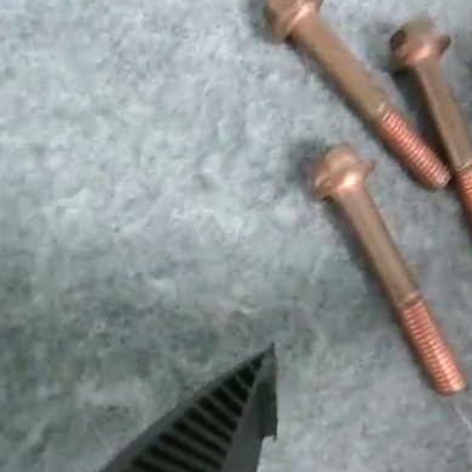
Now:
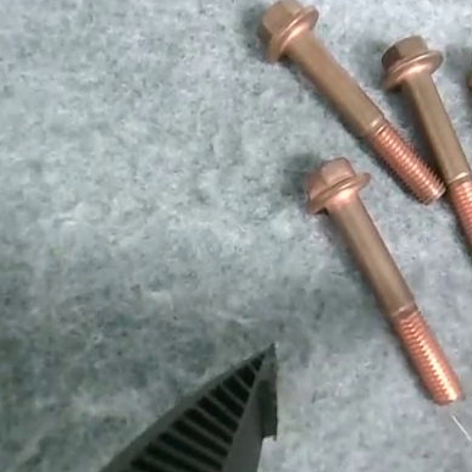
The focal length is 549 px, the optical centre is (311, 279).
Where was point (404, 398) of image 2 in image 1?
[407, 388]
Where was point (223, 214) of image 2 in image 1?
[227, 200]
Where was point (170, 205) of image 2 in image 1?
[173, 191]
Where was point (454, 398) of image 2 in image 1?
[457, 389]
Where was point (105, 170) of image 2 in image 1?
[108, 155]
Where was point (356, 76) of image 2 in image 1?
[363, 58]
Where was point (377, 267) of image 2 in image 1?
[382, 256]
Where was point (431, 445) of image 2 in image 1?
[434, 435]
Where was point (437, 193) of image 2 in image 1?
[443, 180]
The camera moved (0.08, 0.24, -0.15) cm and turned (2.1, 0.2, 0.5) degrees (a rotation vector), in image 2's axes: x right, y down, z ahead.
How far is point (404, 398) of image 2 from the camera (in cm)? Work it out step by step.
Match in image 1: (407, 388)
Lens distortion: small
With the camera's turn undone = (407, 388) rotated by (-2.1, -0.2, -0.5) degrees = (407, 408)
Disparity in y = 408 - 398 = 10 px
Pixels from centre = 408 - 279 = 129 px
Depth = (focal length * move down - pixels from centre * move ahead) / disparity = (549 * 0.24 - 129 * (-0.15)) / 10 = (131.76 - (-19.35)) / 10 = 151.11 / 10 = 15.1 cm
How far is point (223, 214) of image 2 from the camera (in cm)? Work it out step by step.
Match in image 1: (227, 200)
Lens distortion: small
With the camera's turn undone = (227, 200) rotated by (-2.1, -0.2, -0.5) degrees = (225, 221)
Disparity in y = 221 - 214 = 7 px, too small to triangulate
Depth ~ 15.7 cm
